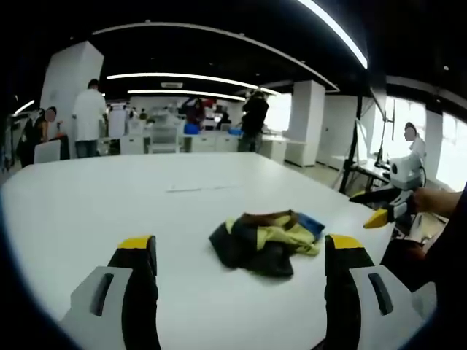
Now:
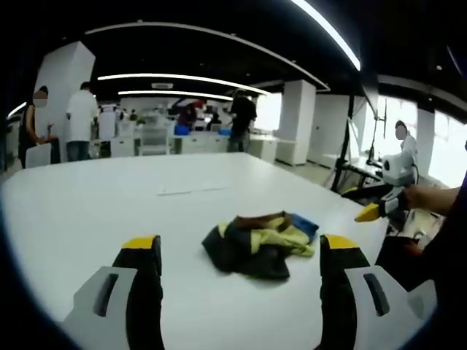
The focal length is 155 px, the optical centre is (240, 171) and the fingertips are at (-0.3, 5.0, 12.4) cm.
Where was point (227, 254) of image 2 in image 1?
[233, 250]
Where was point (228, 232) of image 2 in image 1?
[234, 228]
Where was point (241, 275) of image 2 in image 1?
[246, 271]
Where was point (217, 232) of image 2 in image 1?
[225, 228]
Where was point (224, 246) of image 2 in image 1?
[231, 243]
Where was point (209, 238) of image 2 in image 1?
[216, 233]
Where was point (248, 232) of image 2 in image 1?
[255, 229]
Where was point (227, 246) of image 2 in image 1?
[233, 243]
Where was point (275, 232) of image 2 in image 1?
[281, 230]
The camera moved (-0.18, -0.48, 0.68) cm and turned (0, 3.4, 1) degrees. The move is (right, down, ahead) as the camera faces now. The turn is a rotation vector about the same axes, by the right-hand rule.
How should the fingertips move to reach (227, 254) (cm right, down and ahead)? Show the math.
Match in image 1: (233, 250)
Lens distortion: small
Without the rotation = (233, 250) rotated by (0, -3.4, -1) degrees = (225, 251)
Parallax in y = 251 - 254 = -3 px, too small to triangulate
Depth by eye ≈ 25.7 cm
Right of the camera ≈ -2.3 cm
Down from the camera ≈ 15.3 cm
Offset = (right, down, depth) - fingertips = (-2.3, 15.3, 25.7) - (-0.3, 5.0, 12.4) = (-2.0, 10.3, 13.3) cm
Between the fingers? no
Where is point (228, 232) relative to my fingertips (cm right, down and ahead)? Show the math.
Match in image 1: (234, 228)
Lens distortion: small
Without the rotation = (234, 228) rotated by (0, -3.4, -1) degrees = (226, 228)
Parallax in y = 228 - 232 = -4 px, too small to triangulate
Depth by eye ≈ 29.0 cm
Right of the camera ≈ -2.4 cm
Down from the camera ≈ 12.0 cm
Offset = (right, down, depth) - fingertips = (-2.4, 12.0, 29.0) - (-0.3, 5.0, 12.4) = (-2.1, 7.0, 16.6) cm
Between the fingers? no
